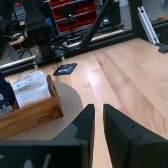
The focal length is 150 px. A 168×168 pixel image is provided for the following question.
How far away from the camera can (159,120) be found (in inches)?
9.25

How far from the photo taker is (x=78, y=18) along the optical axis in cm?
397.5

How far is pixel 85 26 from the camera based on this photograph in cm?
403.9

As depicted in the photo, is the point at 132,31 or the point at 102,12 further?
the point at 132,31

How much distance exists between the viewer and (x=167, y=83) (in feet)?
1.010

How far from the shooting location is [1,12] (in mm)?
263

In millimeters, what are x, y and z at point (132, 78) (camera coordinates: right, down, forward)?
(115, -14, 357)

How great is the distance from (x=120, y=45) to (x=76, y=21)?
3.770 metres

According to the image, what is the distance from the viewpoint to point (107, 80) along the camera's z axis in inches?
14.85

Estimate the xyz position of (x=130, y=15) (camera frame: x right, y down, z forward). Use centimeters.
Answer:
(17.4, -25.3, 55.8)

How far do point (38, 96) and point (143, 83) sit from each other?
0.222 meters

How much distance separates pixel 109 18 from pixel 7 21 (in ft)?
11.577

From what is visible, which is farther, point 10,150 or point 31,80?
point 31,80

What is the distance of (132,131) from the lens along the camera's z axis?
65 mm

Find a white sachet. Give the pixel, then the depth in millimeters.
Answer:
[30,86], 292 millimeters

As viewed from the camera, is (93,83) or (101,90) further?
(93,83)

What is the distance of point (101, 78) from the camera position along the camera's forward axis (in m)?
0.395

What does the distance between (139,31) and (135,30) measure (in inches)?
0.60
